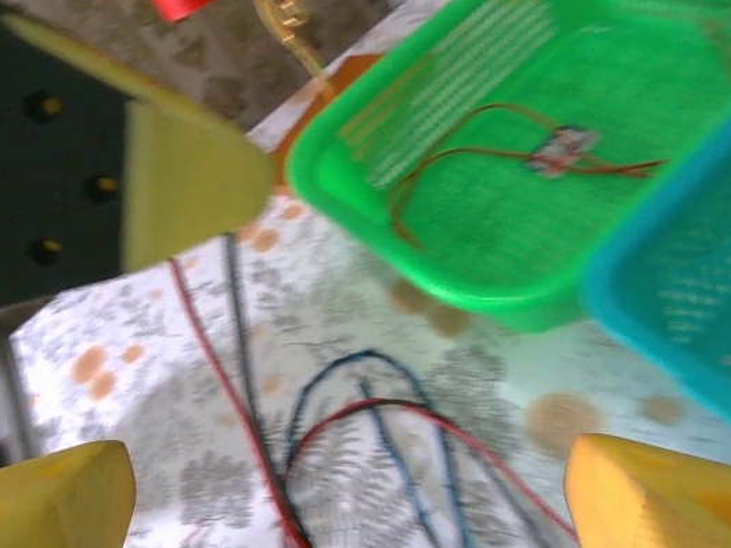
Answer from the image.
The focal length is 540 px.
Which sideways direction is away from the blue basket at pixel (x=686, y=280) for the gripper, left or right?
left
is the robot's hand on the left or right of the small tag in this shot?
left
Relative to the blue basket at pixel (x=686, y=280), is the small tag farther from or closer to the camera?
farther
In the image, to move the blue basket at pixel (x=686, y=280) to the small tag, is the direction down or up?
up
